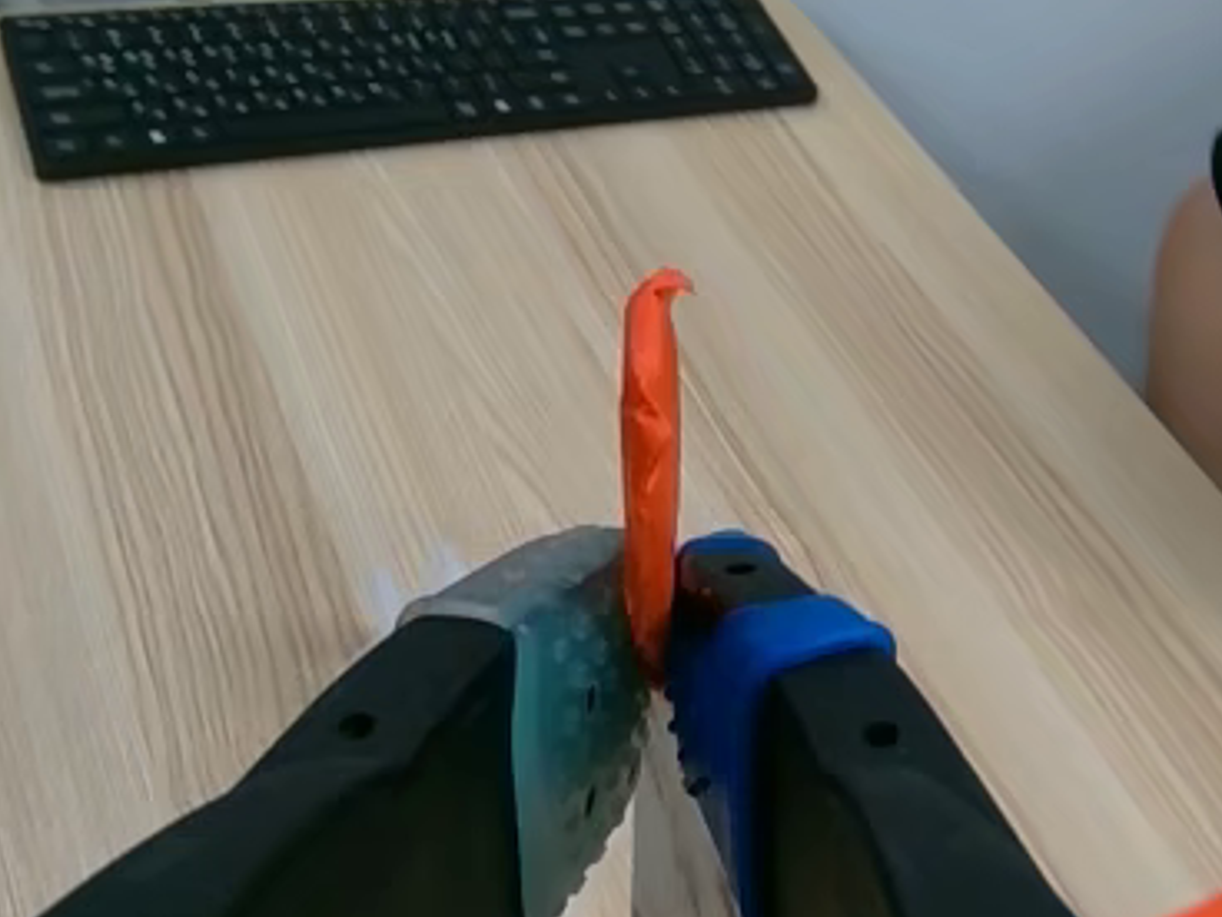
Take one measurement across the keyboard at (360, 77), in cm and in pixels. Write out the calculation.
Real size ≈ 40.5 cm
Edges: (18, 98), (790, 51)
Size in pixels = sqrt((790 - 18)^2 + (98 - 51)^2) = 773 px
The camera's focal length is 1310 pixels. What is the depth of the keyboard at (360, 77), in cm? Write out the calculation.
Depth = focal length * real size / size in pixels = 1310 * 40.5 / 773 = 68.6 cm
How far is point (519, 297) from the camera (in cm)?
60.9
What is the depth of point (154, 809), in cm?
42.3
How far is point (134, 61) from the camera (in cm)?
63.1
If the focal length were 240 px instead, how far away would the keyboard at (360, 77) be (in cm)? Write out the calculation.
Depth = focal length * real size / size in pixels = 240 * 40.5 / 773 = 12.6 cm
